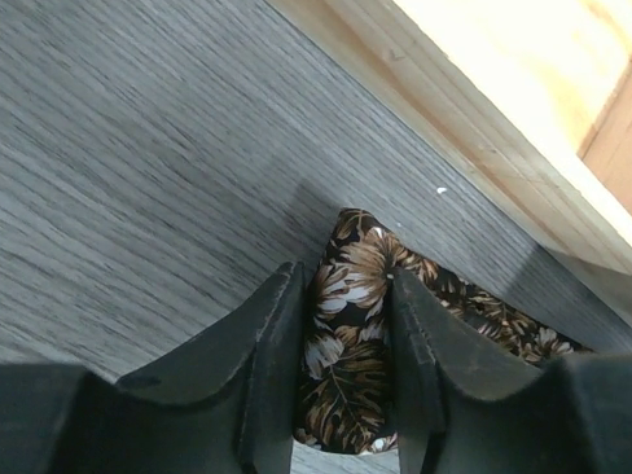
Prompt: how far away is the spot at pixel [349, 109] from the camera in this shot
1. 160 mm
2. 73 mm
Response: 1.

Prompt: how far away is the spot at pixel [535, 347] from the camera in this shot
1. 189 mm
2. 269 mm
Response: 1.

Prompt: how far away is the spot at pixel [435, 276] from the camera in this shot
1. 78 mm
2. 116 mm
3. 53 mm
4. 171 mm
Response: 4.

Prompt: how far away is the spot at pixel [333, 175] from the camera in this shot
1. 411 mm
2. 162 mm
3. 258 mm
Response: 2.

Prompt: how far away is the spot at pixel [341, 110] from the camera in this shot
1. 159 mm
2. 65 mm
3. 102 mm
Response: 1.

